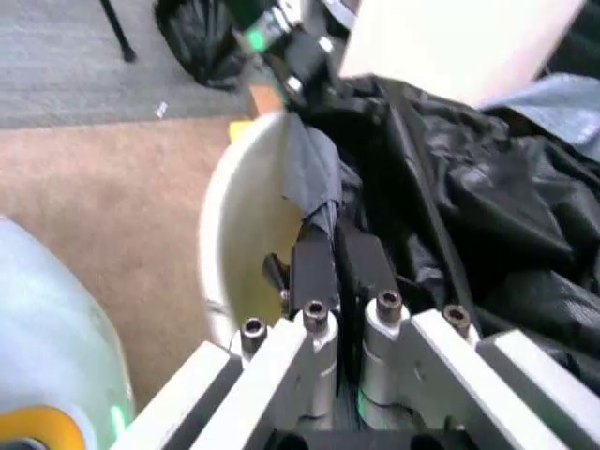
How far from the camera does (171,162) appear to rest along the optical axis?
67.4 cm

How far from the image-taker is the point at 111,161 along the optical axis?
0.634 meters

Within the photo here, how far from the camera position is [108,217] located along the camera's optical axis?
0.570m

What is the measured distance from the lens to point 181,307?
1.708ft

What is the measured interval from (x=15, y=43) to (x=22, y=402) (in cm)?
83.9

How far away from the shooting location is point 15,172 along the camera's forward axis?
0.569 m

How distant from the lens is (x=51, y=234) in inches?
20.76

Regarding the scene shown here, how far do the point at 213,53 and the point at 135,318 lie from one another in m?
0.555

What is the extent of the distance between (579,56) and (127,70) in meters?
0.902

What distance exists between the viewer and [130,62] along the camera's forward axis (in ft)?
2.663

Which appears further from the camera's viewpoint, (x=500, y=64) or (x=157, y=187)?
(x=157, y=187)

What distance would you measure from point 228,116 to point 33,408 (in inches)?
26.61

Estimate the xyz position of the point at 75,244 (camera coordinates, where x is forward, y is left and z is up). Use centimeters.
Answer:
(52.9, 38.6, -2.5)

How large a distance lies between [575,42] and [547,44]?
0.268 ft

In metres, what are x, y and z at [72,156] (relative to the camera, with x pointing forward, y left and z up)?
(0.618, 0.457, 0.106)

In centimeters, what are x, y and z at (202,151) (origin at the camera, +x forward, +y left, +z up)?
(71.5, 22.2, 13.0)

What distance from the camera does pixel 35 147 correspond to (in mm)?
607

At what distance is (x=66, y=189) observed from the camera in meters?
0.577

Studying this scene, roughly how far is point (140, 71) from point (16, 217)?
0.409m

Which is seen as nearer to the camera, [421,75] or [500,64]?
[500,64]
